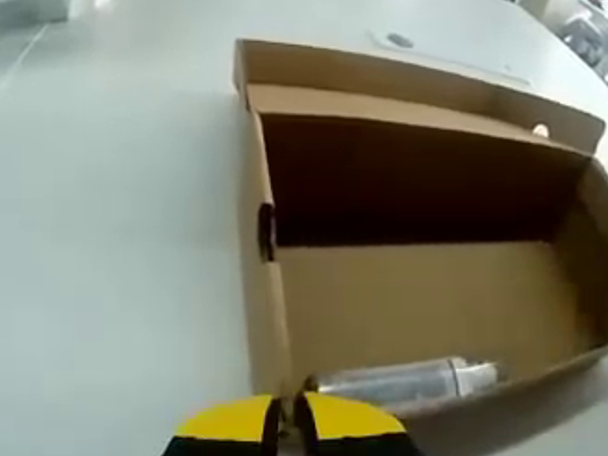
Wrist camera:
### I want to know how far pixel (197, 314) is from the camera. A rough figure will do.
0.22 m

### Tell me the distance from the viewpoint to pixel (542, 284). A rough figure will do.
0.28 m

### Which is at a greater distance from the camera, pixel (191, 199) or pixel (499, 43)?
Pixel (499, 43)

